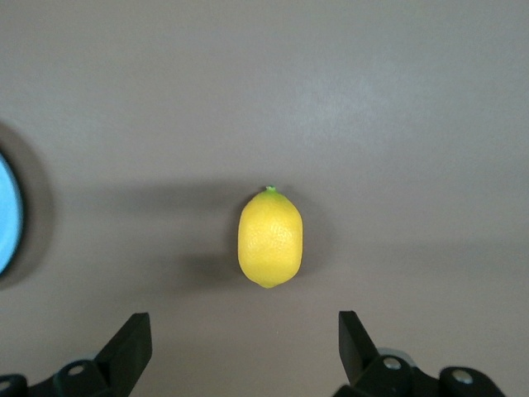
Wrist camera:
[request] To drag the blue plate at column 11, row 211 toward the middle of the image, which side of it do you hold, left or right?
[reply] right
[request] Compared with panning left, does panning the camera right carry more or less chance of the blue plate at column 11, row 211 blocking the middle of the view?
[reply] less
